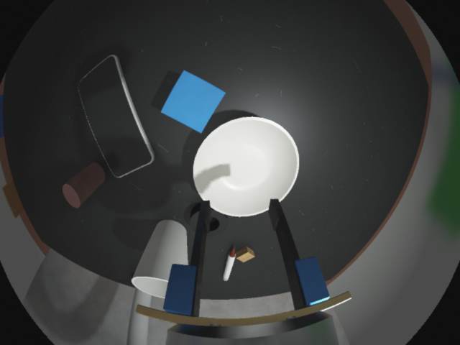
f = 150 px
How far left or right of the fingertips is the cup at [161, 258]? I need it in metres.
Left by 0.093 m.
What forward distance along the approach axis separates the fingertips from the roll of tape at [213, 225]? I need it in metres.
Around 0.055 m.
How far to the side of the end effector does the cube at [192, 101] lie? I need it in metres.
Left by 0.041 m.
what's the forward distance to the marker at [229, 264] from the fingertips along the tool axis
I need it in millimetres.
Around 41 mm.
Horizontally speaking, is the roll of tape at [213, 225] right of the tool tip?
Nope.
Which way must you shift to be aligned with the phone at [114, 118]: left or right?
Left.
